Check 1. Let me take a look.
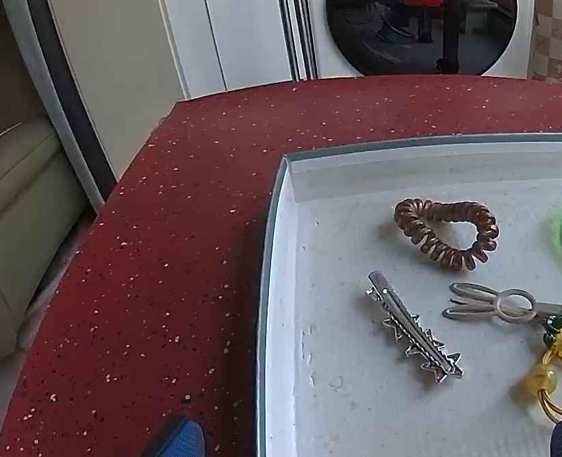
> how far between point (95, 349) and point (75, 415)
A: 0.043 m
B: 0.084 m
A: 0.043 m
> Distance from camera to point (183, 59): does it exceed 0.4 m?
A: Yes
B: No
A: Yes
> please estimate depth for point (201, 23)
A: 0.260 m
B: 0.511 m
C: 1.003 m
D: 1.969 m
C: 1.003 m
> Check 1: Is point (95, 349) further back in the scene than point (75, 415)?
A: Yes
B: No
A: Yes
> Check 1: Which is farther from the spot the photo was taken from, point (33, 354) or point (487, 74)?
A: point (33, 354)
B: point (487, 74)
B: point (487, 74)
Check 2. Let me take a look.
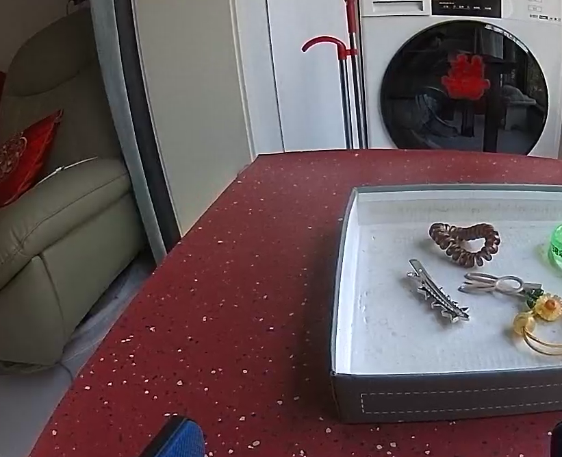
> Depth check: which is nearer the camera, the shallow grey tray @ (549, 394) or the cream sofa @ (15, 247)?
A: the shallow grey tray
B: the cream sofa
A: the shallow grey tray
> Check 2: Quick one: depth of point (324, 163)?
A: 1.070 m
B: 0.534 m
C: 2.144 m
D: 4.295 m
B: 0.534 m
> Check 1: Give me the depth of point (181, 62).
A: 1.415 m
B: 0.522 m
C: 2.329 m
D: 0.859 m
D: 0.859 m
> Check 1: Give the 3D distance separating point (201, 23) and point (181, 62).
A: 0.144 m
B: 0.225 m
B: 0.225 m
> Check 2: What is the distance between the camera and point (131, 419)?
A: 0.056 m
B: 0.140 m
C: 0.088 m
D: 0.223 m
D: 0.223 m
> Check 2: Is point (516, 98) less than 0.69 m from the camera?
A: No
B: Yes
A: No
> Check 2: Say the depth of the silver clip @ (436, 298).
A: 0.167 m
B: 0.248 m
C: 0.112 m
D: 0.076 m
B: 0.248 m
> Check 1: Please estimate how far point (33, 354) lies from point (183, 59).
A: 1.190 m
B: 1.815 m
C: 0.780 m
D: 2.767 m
C: 0.780 m
